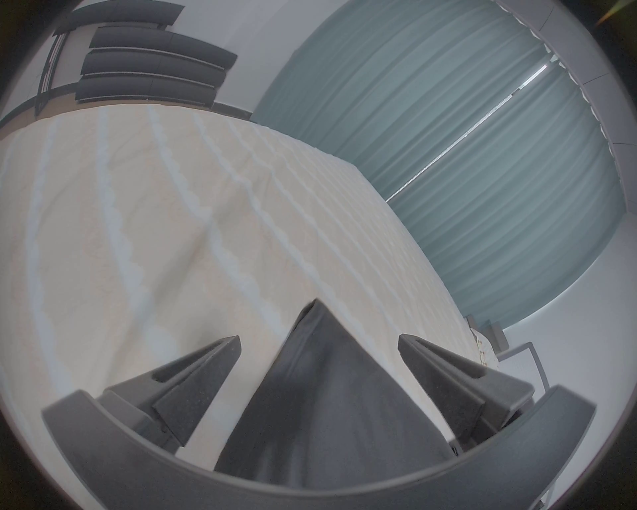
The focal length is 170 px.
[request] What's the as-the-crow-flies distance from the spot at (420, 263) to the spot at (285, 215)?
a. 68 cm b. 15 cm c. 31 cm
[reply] a
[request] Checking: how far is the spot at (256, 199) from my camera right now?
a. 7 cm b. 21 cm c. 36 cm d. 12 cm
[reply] b
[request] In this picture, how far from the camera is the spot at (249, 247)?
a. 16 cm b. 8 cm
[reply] a
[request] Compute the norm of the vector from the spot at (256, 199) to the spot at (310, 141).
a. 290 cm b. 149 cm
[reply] b
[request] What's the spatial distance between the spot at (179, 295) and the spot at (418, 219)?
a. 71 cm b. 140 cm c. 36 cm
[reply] b
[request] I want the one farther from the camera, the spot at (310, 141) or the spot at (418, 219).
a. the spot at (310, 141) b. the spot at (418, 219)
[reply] a
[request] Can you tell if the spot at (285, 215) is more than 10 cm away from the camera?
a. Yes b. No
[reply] a
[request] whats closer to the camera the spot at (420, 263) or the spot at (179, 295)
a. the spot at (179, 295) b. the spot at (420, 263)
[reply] a
